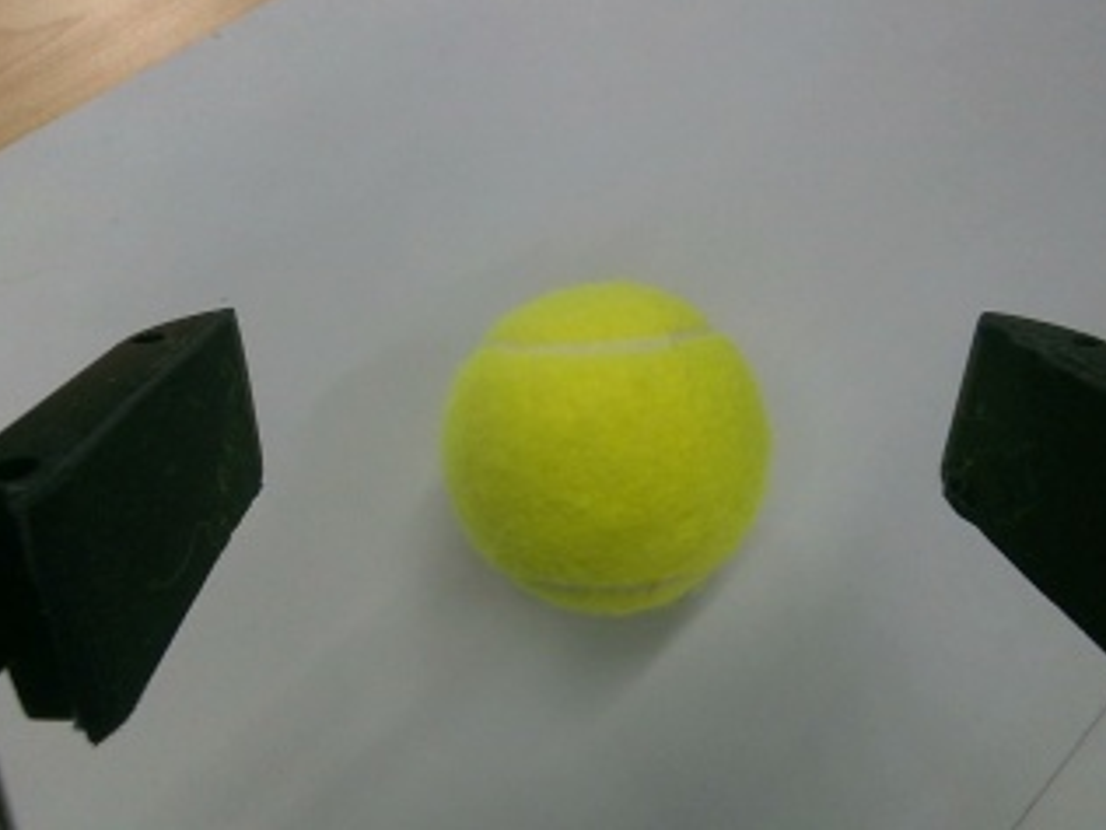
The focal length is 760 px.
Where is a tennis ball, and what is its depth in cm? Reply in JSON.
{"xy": [607, 429], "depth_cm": 12.7}
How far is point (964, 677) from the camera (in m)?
0.178
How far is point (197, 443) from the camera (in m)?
0.082
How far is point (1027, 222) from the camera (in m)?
0.224
